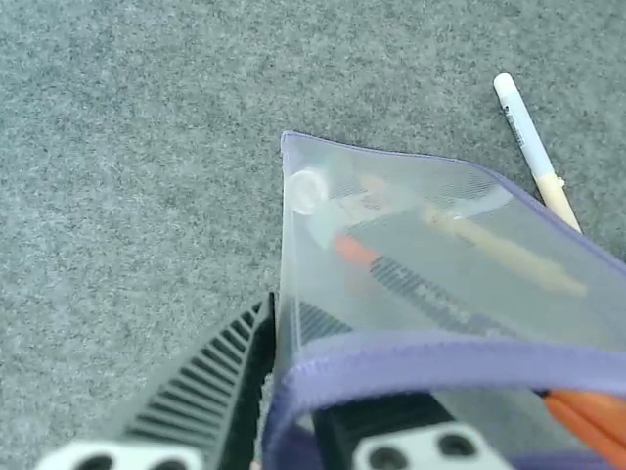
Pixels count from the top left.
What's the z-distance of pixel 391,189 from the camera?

The depth is 24.9 cm.

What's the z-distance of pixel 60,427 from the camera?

The depth is 25.4 cm.

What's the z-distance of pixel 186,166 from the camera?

The depth is 27.2 cm.

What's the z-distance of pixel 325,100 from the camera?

The depth is 28.1 cm.

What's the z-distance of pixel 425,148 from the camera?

The depth is 28.3 cm.

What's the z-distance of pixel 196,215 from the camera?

The depth is 27.0 cm.

